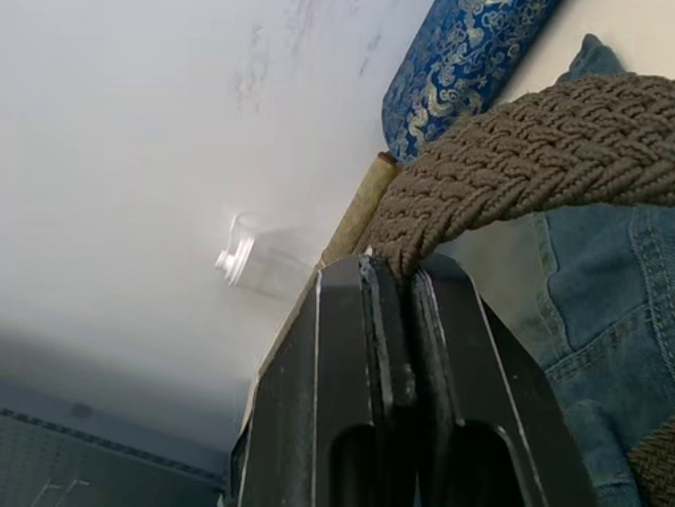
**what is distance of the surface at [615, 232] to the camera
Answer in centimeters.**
25.3 centimeters

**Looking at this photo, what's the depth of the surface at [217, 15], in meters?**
0.626 meters

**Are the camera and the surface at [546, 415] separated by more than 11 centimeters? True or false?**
false

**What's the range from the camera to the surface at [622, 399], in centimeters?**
20.9 centimeters

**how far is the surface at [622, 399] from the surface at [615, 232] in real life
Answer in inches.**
3.4 inches

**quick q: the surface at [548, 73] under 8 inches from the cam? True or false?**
false

